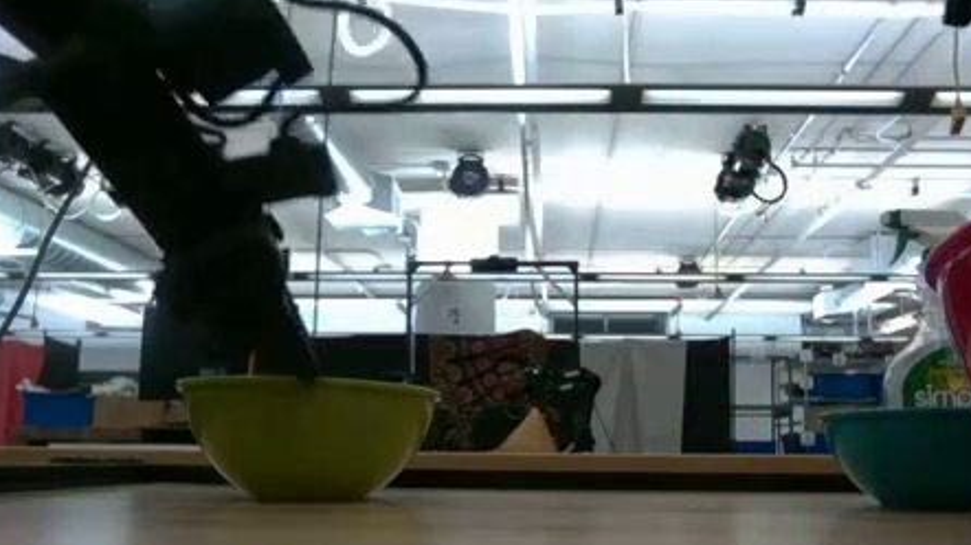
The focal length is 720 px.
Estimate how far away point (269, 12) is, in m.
0.37
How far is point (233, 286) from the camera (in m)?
0.35
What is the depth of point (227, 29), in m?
0.37
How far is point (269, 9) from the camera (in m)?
0.37
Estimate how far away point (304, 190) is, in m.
0.41
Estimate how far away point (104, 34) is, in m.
0.40
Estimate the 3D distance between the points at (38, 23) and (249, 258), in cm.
17.5
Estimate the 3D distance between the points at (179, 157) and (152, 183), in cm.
2.0
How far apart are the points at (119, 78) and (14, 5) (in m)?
0.07
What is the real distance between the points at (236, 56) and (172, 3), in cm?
3.7
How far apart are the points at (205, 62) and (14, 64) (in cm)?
9.3
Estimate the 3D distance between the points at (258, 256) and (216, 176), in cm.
7.9
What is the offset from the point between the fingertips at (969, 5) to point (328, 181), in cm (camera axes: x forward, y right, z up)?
13.0, -29.4, -3.5
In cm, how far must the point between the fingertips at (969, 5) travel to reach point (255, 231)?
32.4
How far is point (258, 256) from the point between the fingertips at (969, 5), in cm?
32.6
